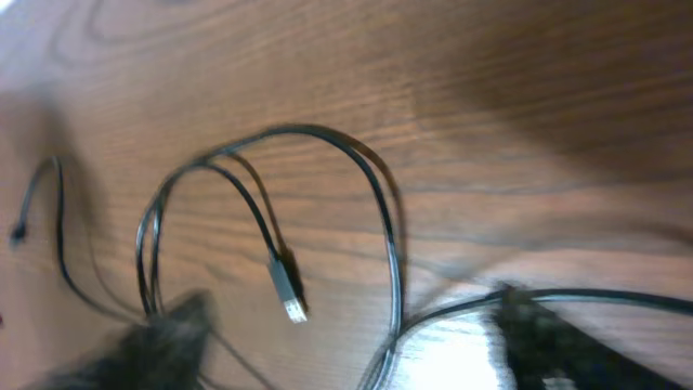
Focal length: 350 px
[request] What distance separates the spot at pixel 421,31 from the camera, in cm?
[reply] 18.5
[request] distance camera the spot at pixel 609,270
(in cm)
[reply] 14.8
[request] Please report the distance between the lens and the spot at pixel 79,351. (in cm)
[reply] 38.2
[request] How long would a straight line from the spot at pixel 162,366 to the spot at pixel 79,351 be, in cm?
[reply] 42.5
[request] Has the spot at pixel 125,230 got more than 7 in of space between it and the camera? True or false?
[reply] true
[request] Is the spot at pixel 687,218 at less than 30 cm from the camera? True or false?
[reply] true
